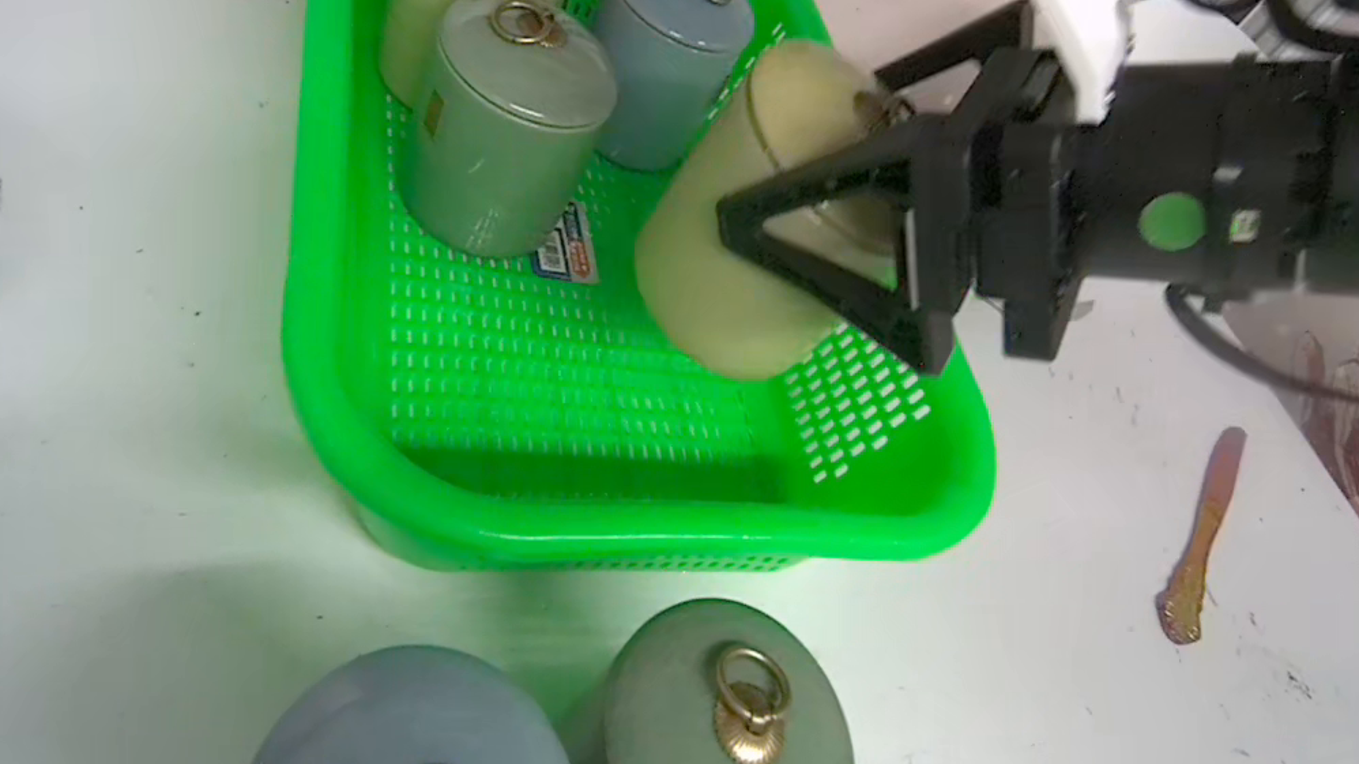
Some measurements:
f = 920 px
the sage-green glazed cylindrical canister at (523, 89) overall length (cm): 10.8
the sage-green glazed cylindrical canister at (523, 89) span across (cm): 7.4
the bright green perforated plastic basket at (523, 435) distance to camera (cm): 38.7
